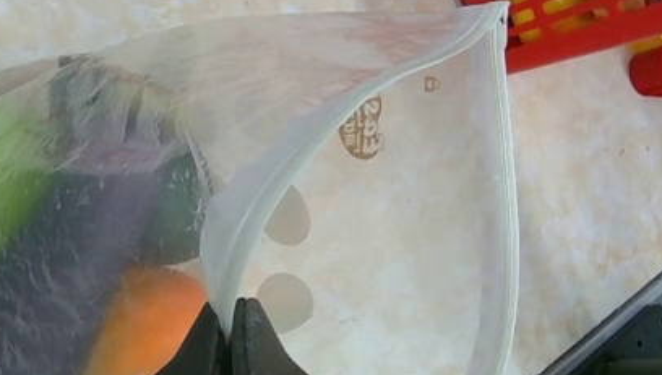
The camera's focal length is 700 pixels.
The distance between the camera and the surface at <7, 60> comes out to 35.1 cm.
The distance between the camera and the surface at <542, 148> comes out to 59.0 cm.
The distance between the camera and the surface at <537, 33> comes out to 52.5 cm.
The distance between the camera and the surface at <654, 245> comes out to 65.7 cm.
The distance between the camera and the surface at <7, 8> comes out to 35.7 cm.
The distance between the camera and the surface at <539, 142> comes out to 58.9 cm.
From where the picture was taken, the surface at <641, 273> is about 63.8 cm away.
